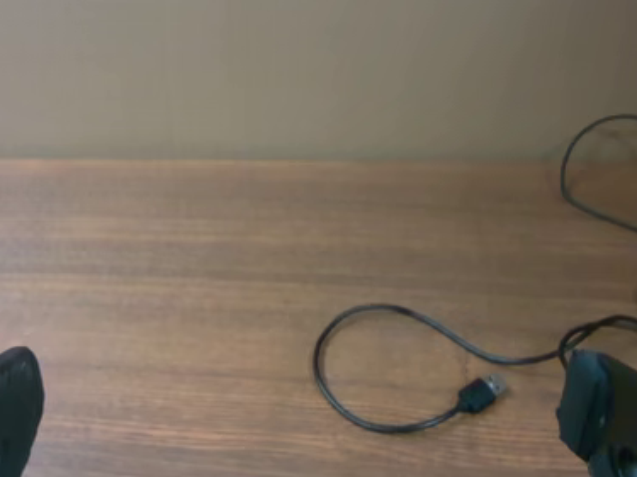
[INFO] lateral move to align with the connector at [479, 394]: right by 9.7 cm
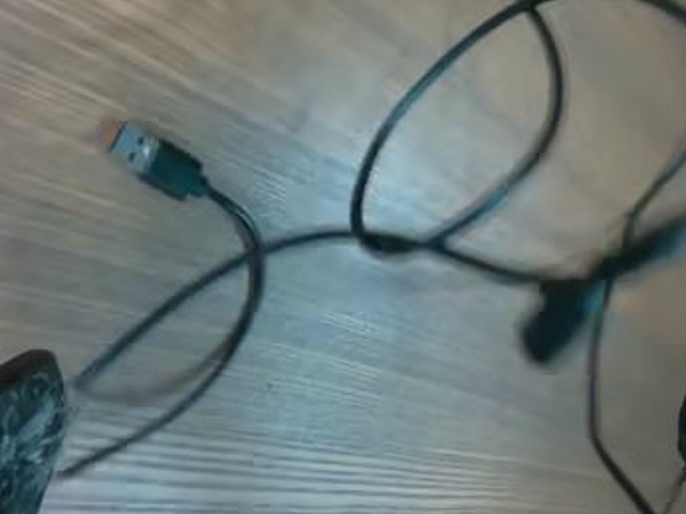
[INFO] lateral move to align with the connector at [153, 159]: left by 7.5 cm
